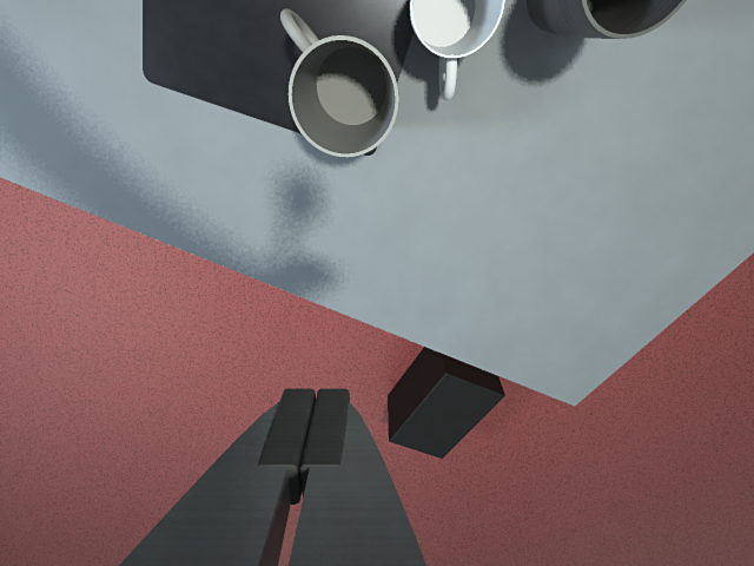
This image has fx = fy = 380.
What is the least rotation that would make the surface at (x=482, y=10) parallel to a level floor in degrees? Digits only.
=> 84
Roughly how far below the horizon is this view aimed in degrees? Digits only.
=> 58
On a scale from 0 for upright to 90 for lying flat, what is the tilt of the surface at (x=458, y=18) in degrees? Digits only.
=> 90
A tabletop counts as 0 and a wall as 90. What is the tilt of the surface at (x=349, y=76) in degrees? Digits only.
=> 0
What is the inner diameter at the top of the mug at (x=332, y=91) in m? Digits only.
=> 0.084
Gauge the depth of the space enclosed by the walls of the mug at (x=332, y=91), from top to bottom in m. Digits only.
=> 0.103
